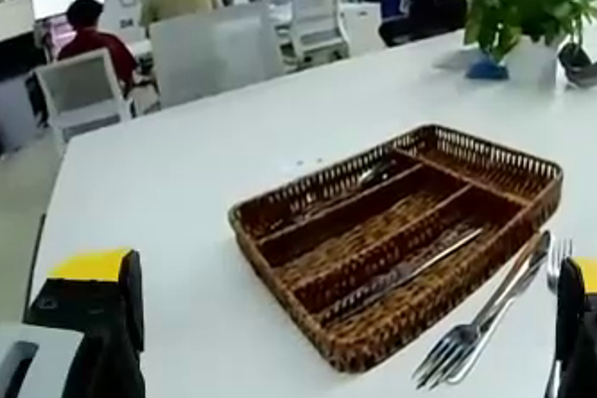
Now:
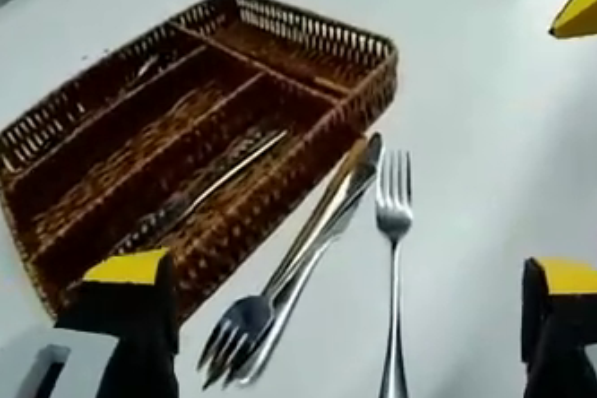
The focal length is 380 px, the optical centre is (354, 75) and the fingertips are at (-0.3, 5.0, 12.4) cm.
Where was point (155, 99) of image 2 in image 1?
[379, 199]
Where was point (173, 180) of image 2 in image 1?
[400, 254]
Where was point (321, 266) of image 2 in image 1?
[512, 309]
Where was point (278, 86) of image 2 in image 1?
[481, 195]
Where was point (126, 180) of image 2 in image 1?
[367, 251]
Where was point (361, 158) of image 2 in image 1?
[537, 246]
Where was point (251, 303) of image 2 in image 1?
[465, 328]
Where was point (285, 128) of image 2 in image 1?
[482, 226]
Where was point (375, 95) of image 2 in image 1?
[547, 204]
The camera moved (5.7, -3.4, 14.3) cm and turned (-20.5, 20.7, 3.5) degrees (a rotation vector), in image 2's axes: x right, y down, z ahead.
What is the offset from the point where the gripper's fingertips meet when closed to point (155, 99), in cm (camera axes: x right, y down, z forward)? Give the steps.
In image 1: (379, 199)
Lens distortion: too large to triangulate
Depth by eye ≈ 31.9 cm
Right of the camera ≈ -18.6 cm
Down from the camera ≈ 2.2 cm
From the fingertips = (right, down, depth) - fingertips = (-18.6, 2.2, 31.9) - (-0.3, 5.0, 12.4) = (-18.3, -2.8, 19.5) cm
Between the fingers? no
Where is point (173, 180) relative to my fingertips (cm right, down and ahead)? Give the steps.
In image 1: (400, 254)
Lens distortion: too large to triangulate
Depth by eye ≈ 26.1 cm
Right of the camera ≈ -14.0 cm
Down from the camera ≈ 8.1 cm
From the fingertips = (right, down, depth) - fingertips = (-14.0, 8.1, 26.1) - (-0.3, 5.0, 12.4) = (-13.7, 3.1, 13.7) cm
Between the fingers? no
